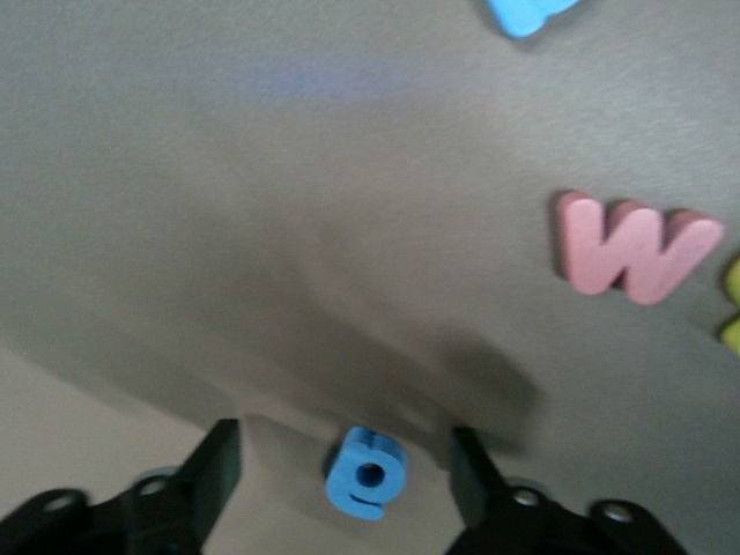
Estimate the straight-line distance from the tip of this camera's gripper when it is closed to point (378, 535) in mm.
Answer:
36

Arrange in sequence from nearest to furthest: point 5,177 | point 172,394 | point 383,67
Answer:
point 383,67 → point 5,177 → point 172,394

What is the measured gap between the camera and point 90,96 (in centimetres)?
11.9

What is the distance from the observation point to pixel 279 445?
0.518 feet

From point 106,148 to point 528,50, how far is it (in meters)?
0.113

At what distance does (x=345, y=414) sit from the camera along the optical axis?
5.85 inches

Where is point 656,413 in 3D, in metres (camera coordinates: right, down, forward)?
(0.084, 0.039, 0.132)

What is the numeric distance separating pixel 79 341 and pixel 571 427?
6.50 inches

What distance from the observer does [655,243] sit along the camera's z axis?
106 mm

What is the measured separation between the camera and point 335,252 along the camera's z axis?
0.415ft

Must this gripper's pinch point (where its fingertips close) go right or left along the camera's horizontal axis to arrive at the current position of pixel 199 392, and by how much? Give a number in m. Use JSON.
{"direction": "left", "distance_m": 0.050}

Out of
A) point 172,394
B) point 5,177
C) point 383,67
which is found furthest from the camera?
point 172,394

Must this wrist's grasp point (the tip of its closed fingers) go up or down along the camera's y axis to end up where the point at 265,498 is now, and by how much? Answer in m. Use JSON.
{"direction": "down", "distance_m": 0.020}

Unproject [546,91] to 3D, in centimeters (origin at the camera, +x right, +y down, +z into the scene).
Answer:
(4.0, -4.4, 10.3)

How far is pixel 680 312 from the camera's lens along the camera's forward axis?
0.119 meters

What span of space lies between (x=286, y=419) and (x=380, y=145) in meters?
0.096

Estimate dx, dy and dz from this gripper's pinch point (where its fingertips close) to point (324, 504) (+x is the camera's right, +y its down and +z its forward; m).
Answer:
(-0.008, 0.021, 0.002)

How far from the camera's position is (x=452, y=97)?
0.107 meters

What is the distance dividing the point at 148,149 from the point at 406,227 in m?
0.074

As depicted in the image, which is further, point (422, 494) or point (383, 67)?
point (422, 494)

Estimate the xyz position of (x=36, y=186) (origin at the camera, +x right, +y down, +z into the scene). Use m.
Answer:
(-0.100, -0.028, 0.132)

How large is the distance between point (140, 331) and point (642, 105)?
156 millimetres

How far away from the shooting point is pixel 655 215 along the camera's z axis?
0.340ft

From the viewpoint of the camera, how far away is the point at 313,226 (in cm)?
12.4

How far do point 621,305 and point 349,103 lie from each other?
89mm

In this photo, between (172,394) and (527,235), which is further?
(172,394)

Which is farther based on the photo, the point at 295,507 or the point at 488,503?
the point at 295,507
